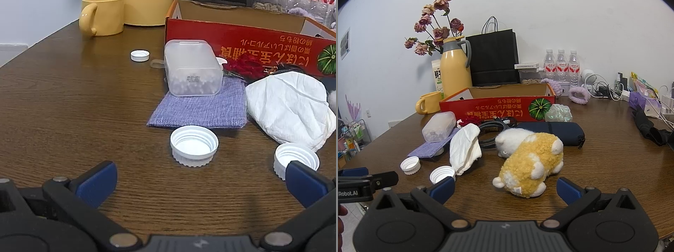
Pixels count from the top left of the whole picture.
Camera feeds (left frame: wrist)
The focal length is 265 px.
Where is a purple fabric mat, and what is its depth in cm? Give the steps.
Location: (198, 106)
Endpoints: (159, 102), (245, 102)
Size in pixels = 245 − 159 = 86 px
Real size ≈ 9.7 cm
Depth = focal length × real size ÷ size in pixels = 265 × 9.7 ÷ 86 = 29.9 cm
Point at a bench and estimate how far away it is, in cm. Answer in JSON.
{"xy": [44, 116], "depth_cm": 25.7}
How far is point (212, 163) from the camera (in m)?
0.227
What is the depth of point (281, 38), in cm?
40.6
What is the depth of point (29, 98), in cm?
28.6
